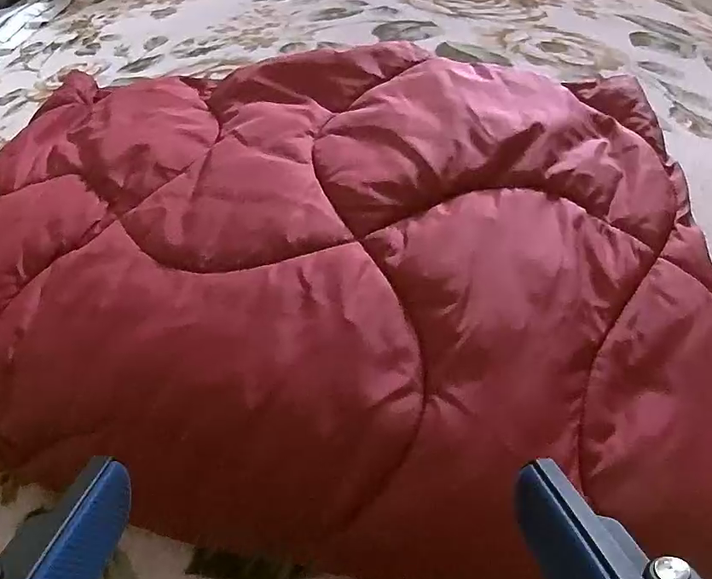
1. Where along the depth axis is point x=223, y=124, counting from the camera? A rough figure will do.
Looks like 30 cm.
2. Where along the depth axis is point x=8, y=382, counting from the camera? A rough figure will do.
Looks like 20 cm.
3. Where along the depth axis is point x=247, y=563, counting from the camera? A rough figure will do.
Looks like 22 cm.
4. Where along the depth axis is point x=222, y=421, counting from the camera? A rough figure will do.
Looks like 18 cm.
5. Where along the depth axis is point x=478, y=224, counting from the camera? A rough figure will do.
Looks like 22 cm.
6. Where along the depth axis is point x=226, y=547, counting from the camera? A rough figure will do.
Looks like 20 cm.
